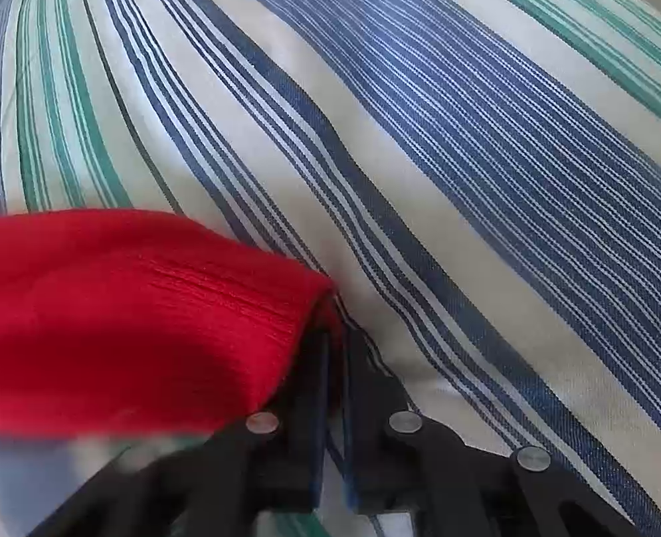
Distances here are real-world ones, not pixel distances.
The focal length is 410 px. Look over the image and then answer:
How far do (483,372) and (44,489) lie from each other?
14.2cm

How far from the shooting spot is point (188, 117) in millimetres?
124

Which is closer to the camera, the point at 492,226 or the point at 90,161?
the point at 492,226

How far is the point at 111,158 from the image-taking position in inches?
5.07

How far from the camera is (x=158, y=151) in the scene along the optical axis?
12.3 centimetres

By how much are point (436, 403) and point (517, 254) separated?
0.138ft

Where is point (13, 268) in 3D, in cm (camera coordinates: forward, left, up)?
(11.1, 11.0, -0.2)

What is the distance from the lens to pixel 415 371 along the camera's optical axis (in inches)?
3.80

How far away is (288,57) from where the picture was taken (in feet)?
0.394

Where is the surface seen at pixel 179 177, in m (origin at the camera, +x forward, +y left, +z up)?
(0.118, 0.047, 0.028)

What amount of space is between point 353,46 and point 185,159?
0.212 ft

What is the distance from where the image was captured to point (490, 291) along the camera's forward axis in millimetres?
94

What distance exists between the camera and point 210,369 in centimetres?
10.0

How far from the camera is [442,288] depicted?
0.097 metres

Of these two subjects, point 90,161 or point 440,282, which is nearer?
point 440,282

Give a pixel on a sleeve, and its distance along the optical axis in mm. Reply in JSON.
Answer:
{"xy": [66, 313], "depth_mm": 101}

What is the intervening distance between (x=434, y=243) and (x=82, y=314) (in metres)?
0.098

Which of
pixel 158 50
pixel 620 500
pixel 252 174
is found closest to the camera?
pixel 620 500
